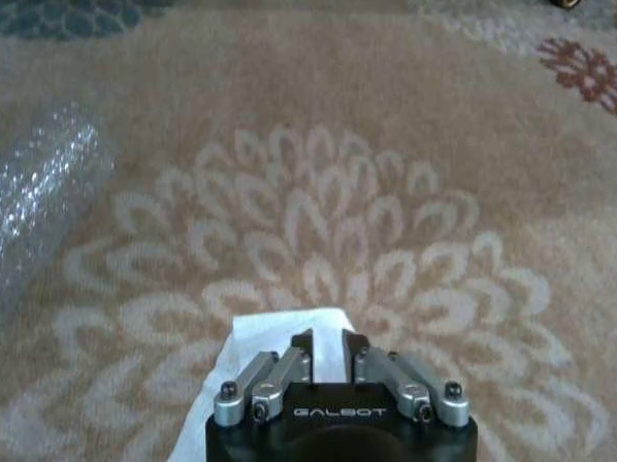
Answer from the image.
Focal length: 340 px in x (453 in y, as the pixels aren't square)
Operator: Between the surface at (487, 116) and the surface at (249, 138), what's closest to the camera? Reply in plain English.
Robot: Between the surface at (249, 138) and the surface at (487, 116), the nearer to the camera turns out to be the surface at (249, 138).
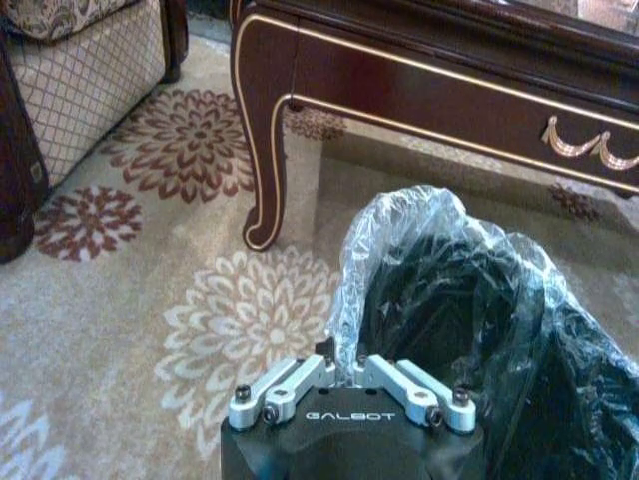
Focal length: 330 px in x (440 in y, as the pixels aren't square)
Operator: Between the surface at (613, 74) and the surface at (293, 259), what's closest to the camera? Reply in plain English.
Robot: Between the surface at (293, 259) and the surface at (613, 74), the nearer to the camera turns out to be the surface at (613, 74).
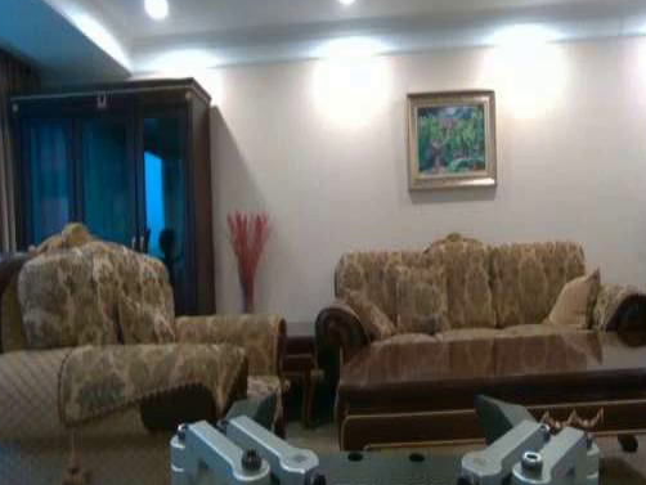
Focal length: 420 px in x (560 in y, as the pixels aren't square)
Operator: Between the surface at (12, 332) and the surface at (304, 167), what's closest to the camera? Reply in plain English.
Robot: Between the surface at (304, 167) and the surface at (12, 332), the nearer to the camera turns out to be the surface at (12, 332).
